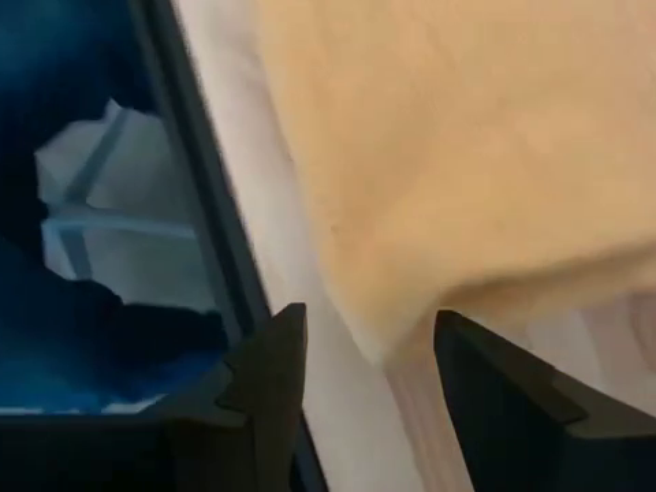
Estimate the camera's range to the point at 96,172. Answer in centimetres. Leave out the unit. 120.6
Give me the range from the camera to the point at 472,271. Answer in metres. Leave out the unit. 0.137
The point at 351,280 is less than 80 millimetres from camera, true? nope
